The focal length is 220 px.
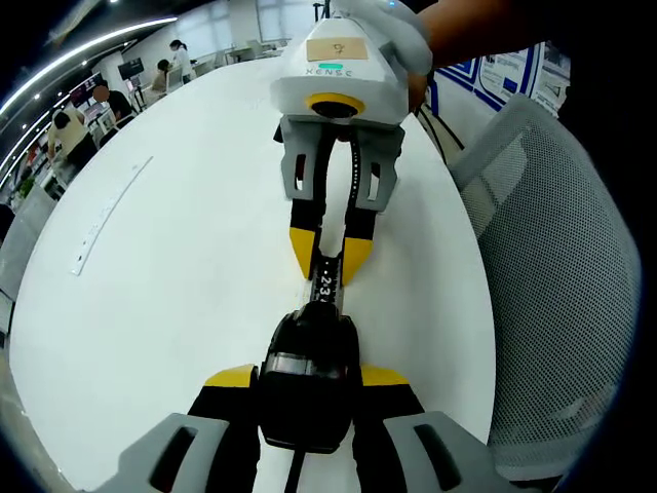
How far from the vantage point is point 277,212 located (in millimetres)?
236

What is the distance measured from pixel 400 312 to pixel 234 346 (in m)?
0.146

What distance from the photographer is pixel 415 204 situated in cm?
23.5

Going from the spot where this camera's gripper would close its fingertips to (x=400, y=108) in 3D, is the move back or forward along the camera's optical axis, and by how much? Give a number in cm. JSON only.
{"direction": "back", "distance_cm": 3.7}

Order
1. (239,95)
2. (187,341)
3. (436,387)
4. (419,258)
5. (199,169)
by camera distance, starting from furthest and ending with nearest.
1. (239,95)
2. (199,169)
3. (419,258)
4. (187,341)
5. (436,387)

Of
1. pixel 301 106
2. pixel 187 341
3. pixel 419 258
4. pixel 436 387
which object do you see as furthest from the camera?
pixel 419 258

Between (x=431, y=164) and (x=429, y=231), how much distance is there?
138 mm

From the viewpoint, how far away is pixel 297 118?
13.1 cm

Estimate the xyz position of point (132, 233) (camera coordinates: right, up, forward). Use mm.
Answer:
(-282, 42, 241)

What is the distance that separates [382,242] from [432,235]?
0.061 meters

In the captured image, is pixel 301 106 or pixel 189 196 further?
pixel 189 196

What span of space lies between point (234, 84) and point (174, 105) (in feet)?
0.997

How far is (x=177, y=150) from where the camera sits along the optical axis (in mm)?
349

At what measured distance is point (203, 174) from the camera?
11.31 inches

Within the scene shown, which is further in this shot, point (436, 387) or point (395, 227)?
point (395, 227)

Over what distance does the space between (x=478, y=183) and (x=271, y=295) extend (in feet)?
1.105

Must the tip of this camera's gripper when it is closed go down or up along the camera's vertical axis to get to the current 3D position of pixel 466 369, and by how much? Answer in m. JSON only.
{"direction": "down", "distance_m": 0.038}

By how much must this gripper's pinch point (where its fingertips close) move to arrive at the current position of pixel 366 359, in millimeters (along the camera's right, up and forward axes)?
(35, -20, 43)

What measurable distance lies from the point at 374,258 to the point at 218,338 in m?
0.161

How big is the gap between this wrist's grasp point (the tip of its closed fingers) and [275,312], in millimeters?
78

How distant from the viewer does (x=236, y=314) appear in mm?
181

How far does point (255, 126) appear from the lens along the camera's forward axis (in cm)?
35.5

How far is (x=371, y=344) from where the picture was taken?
16.5cm

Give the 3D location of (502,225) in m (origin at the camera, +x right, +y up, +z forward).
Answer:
(0.245, 0.048, 0.212)

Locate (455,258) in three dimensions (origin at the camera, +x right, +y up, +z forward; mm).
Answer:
(144, 3, 199)

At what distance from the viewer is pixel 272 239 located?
0.715 ft

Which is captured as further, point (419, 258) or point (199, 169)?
point (199, 169)
